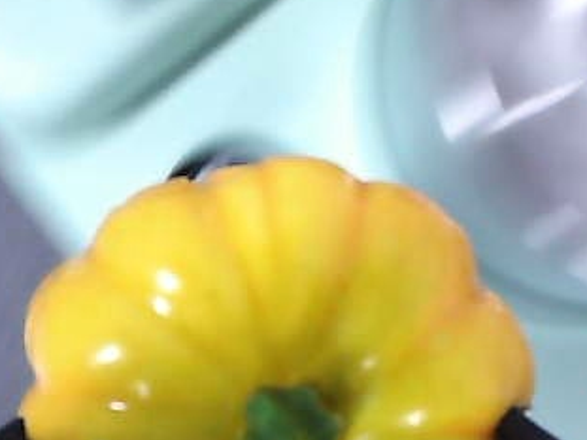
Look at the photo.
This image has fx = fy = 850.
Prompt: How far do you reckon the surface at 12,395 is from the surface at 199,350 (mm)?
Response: Around 226 mm

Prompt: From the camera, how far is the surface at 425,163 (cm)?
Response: Around 22.7 cm

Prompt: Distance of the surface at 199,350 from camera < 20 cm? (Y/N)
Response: Y

